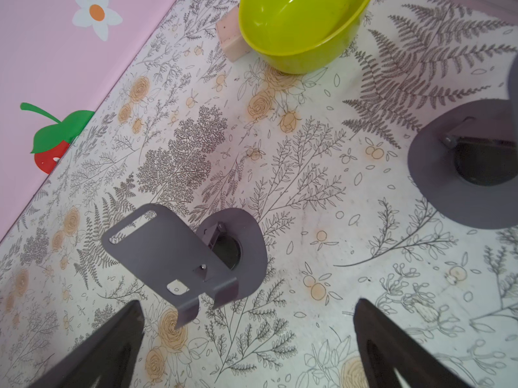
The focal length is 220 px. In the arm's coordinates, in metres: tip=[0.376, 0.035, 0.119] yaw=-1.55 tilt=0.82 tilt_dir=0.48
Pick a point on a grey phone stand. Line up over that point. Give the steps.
Grey phone stand: pixel (217, 260)
Spot straight below the gripper: (299, 280)
Offset right in the image ~ -0.040 m
Offset up in the image ~ 0.018 m
Image right, in the arm's axes = (cos(yaw), sin(yaw)) = (cos(-1.55), sin(-1.55)) = (0.021, -1.000)
Image up, in the arm's axes = (-sin(yaw), cos(yaw)) = (1.000, 0.021)
Move = offset right * image right + offset up * image up = -0.040 * (0.021, -1.000) + 0.018 * (1.000, 0.021) = (0.017, 0.040) m
Target = tip + move = (0.376, 0.035) + (0.017, 0.040) = (0.393, 0.075) m
Length of the move = sqrt(0.017**2 + 0.040**2) = 0.043 m
Lined up already (within 0.02 m)? 0.043 >= 0.02, so no
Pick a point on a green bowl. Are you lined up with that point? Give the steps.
Green bowl: pixel (298, 33)
Spot straight below the gripper: (299, 280)
Offset right in the image ~ 0.019 m
Offset up in the image ~ 0.221 m
Image right, in the arm's axes = (cos(yaw), sin(yaw)) = (cos(-1.55), sin(-1.55)) = (0.021, -1.000)
Image up, in the arm's axes = (-sin(yaw), cos(yaw)) = (1.000, 0.021)
Move = offset right * image right + offset up * image up = 0.019 * (0.021, -1.000) + 0.221 * (1.000, 0.021) = (0.221, -0.014) m
Target = tip + move = (0.376, 0.035) + (0.221, -0.014) = (0.597, 0.021) m
Length of the move = sqrt(0.221**2 + (-0.014)**2) = 0.221 m
Lined up (within 0.02 m)? 0.221 >= 0.02, so no
